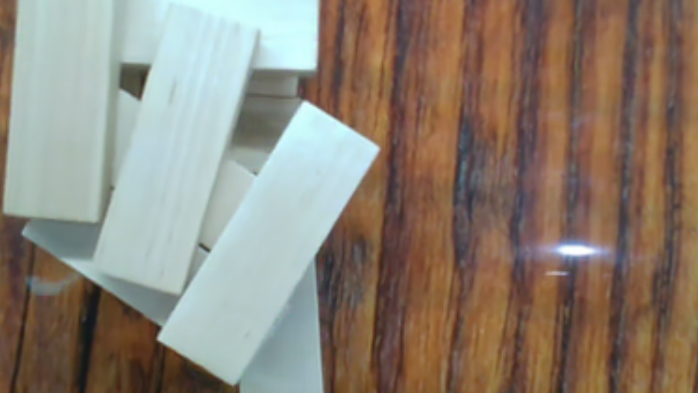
Question: From end to end, how long is the bars near (171, 135)? Report lengths in inches.
Answer: Around 3.0 inches.

Question: What does the bars near (171, 135) measure across? Report lengths in inches.
Answer: Around 1.0 inches.

Question: Where along the depth axis is the bars near (171, 135), counting from the camera? Report lengths in inches.
Answer: Around 8.9 inches.

